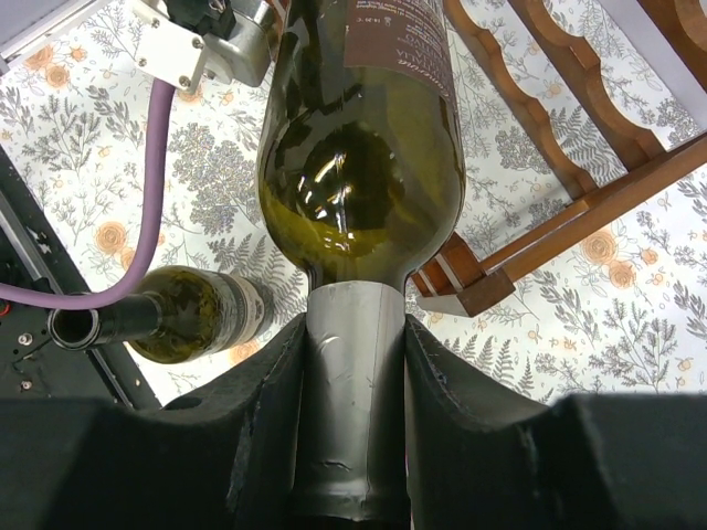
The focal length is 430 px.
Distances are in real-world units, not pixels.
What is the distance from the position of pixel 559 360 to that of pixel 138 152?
1.830 ft

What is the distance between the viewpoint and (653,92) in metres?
0.509

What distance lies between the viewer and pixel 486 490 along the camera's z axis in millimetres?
57

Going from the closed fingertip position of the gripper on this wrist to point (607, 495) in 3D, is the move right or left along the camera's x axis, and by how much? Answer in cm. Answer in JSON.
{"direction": "right", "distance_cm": 2.0}

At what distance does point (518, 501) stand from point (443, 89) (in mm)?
136

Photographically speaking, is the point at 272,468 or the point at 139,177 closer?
the point at 272,468

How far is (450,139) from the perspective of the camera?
5.77 inches

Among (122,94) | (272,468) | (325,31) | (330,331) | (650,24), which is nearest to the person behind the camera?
(272,468)

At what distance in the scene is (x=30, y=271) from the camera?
1.709 ft

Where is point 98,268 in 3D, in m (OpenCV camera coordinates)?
(-0.313, -0.001, 0.519)

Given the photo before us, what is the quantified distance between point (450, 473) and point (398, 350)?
2.25 inches

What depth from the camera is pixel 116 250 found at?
1.706ft

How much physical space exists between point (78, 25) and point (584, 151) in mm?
650

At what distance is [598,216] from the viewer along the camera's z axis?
25.2 centimetres

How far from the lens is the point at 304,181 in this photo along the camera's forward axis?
0.435ft

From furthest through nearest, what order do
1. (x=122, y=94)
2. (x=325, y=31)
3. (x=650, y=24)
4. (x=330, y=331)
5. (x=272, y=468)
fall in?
(x=122, y=94), (x=650, y=24), (x=325, y=31), (x=330, y=331), (x=272, y=468)

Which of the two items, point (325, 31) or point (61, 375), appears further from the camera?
point (61, 375)

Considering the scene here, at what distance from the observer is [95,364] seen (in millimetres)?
511

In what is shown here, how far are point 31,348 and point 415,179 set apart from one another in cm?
56.1

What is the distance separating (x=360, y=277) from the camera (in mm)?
130

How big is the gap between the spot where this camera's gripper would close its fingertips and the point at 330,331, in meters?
0.028

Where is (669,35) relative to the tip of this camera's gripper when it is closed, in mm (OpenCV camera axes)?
(201, -168, 124)

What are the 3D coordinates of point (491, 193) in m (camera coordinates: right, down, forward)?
(0.156, -0.089, 0.507)

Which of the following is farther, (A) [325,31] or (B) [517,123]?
(B) [517,123]

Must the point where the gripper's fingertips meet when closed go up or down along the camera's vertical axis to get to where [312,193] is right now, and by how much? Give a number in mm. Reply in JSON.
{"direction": "up", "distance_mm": 42}

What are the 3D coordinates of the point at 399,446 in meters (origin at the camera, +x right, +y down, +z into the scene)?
(0.011, 0.046, 0.112)

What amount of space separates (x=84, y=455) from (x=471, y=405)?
0.056 meters
